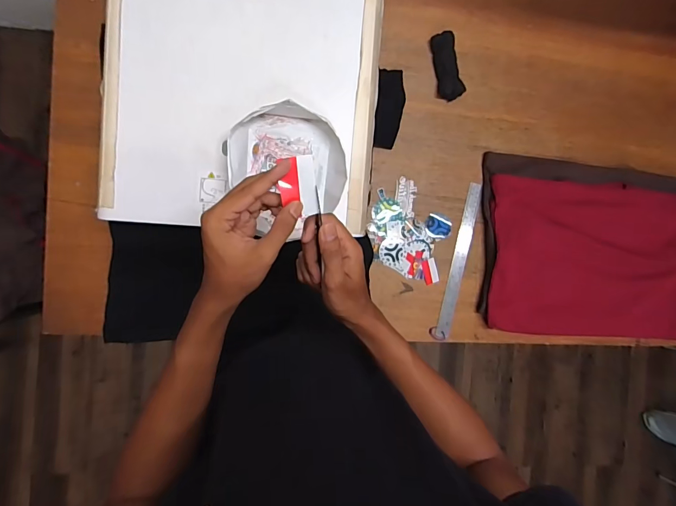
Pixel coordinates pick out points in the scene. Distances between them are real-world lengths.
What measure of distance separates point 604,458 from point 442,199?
1.766m

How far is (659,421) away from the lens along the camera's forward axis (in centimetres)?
171.2

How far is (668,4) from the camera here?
0.836 meters

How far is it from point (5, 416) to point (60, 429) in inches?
7.71

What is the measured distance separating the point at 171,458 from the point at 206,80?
0.499m

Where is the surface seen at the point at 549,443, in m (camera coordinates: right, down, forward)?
(0.955, 0.862, 1.725)

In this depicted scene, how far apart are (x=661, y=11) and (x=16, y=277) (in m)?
1.536

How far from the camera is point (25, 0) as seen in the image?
1460 mm

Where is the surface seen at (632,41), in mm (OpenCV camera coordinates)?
(637, -459, 827)

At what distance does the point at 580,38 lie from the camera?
828mm

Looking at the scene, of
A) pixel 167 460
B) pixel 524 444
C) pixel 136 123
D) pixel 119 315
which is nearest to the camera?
pixel 167 460

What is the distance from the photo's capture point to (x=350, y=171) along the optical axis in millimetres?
605

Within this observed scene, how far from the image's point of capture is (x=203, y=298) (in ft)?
1.264

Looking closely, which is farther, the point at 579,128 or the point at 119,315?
the point at 579,128

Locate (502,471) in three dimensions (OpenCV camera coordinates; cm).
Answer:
(17.8, 23.7, 41.4)

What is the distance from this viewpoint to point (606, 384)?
174.9cm

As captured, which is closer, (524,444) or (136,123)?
(136,123)

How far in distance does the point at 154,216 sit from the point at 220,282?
0.263 m

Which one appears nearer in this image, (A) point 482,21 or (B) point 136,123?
(B) point 136,123

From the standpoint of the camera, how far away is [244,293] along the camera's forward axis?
1.257 feet

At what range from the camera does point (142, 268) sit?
0.668 metres

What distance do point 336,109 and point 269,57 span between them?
0.412 ft

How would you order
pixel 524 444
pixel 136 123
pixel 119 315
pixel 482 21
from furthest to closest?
pixel 524 444, pixel 482 21, pixel 119 315, pixel 136 123
